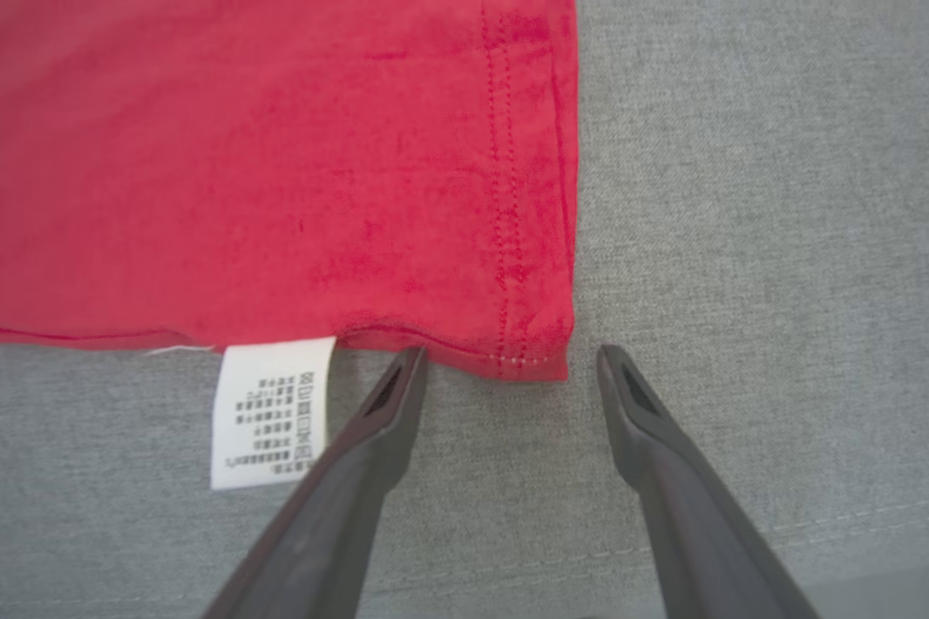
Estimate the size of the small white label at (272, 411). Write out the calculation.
Physical span ≈ 3.3 cm
Endpoints: (270, 483), (275, 343)
Span in the image = √((275 - 270)² + (483 - 343)²) = 140 px
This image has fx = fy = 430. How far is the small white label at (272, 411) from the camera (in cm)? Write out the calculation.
Distance from the camera = focal length × physical span / span in the image = 430 × 3.3 / 140 = 10.1 cm
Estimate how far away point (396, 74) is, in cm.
11.5
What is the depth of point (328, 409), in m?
0.11
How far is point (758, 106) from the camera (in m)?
0.12
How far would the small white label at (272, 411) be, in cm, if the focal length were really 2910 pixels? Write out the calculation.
Distance from the camera = focal length × physical span / span in the image = 2910 × 3.3 / 140 = 68.6 cm
